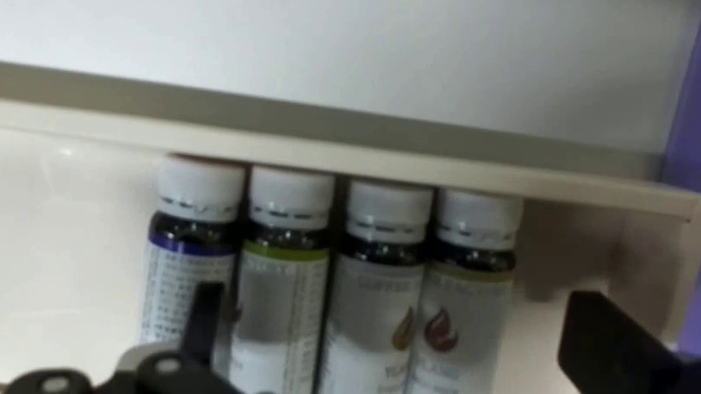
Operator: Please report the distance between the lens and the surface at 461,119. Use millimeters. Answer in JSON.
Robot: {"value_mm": 185}
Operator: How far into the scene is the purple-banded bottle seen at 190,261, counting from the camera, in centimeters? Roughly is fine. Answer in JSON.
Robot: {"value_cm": 16}
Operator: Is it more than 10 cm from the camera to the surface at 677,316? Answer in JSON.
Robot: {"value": true}
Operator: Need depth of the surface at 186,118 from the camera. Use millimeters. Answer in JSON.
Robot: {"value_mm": 174}
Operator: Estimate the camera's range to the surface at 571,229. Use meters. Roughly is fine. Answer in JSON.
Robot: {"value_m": 0.20}
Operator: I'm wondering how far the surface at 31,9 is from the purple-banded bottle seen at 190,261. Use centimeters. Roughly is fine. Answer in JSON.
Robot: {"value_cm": 8}
